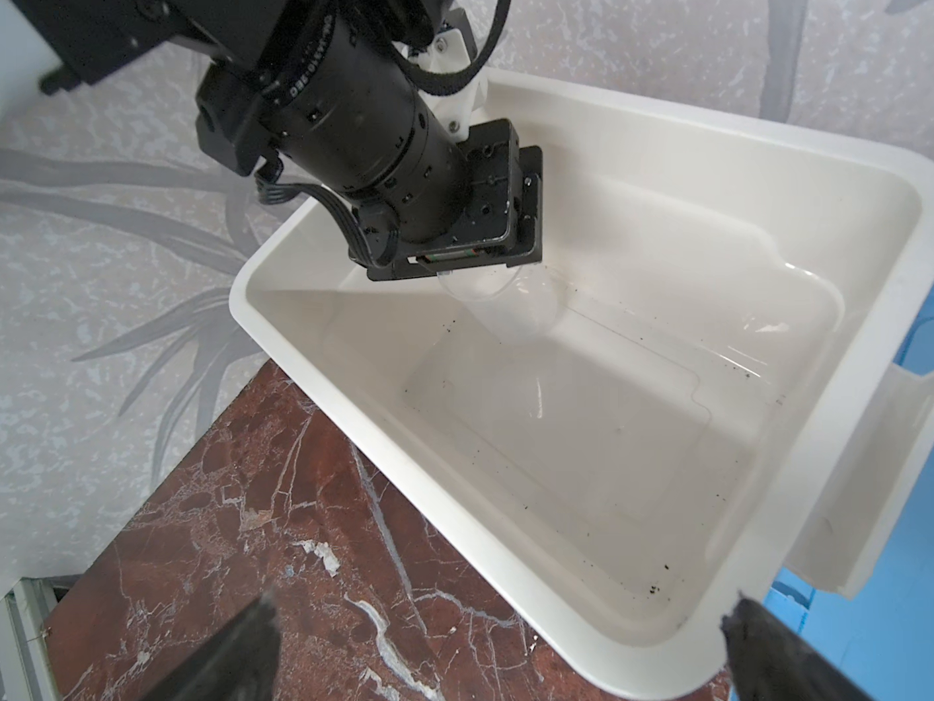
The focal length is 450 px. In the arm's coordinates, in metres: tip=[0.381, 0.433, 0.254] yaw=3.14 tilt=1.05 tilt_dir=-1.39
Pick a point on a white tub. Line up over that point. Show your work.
White tub: at (630, 460)
Going straight down, the gripper lands at: (556, 633)
Error right in the picture ≈ 0.031 m
Error up in the picture ≈ 0.110 m
Picture right, in the arm's axes = (cos(yaw), sin(yaw)) = (cos(3.14), sin(3.14)) = (-1.000, 0.002)
Picture up, in the arm's axes = (-sin(yaw), cos(yaw)) = (-0.002, -1.000)
Move = error right × picture right + error up × picture up = 0.031 × (-1.000, 0.002) + 0.110 × (-0.002, -1.000) = (-0.031, -0.110) m
New position = tip + move = (0.381, 0.433) + (-0.031, -0.110) = (0.350, 0.323) m
Distance to move = √((-0.031)² + (-0.110)²) = 0.114 m
Lined up before the move (within 0.02 m)? 0.114 ≥ 0.02, so no
